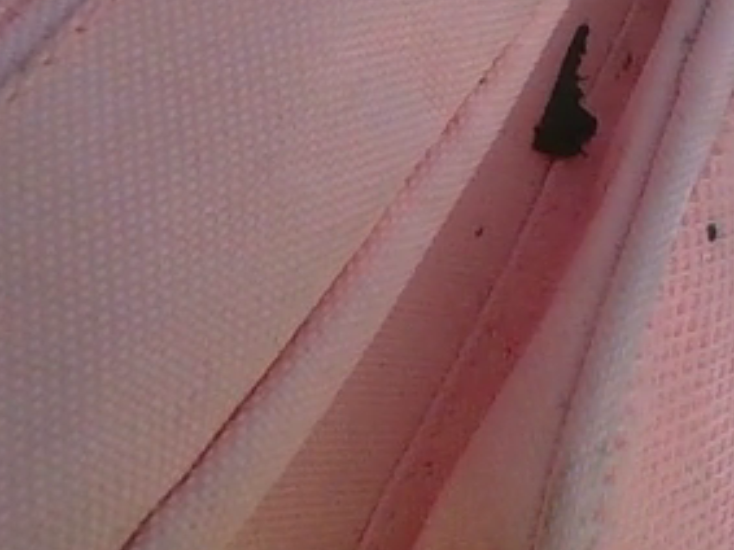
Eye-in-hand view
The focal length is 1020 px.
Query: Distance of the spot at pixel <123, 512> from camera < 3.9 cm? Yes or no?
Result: no
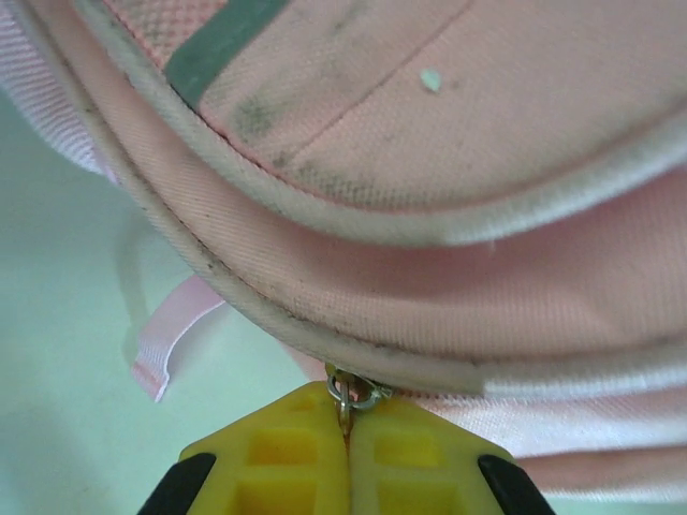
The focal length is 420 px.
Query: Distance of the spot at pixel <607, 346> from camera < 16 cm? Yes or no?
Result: yes
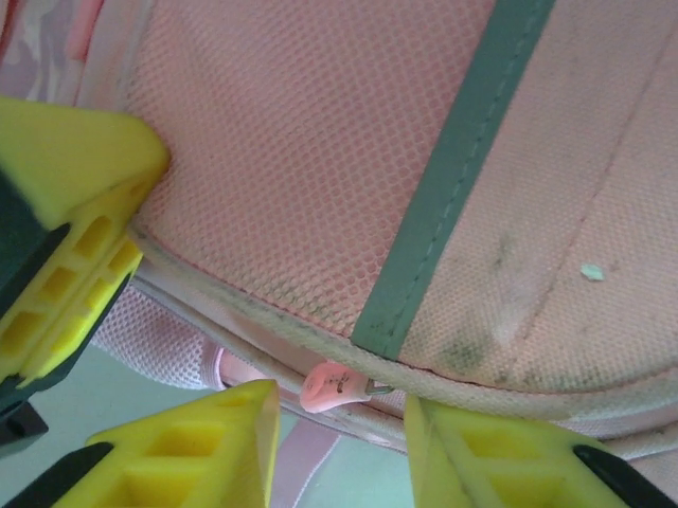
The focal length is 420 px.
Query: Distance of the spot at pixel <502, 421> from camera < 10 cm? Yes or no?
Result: yes
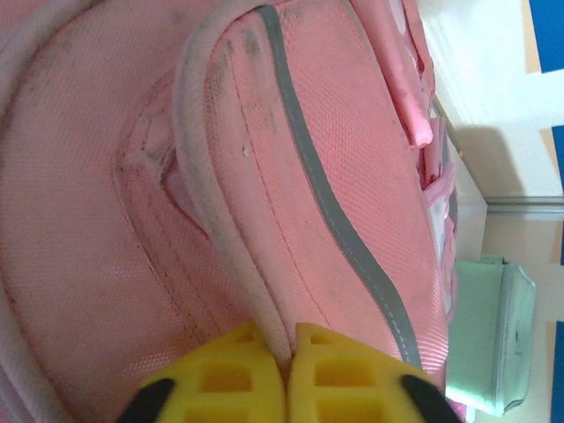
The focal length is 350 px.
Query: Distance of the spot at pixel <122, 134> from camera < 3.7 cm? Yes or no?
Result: no
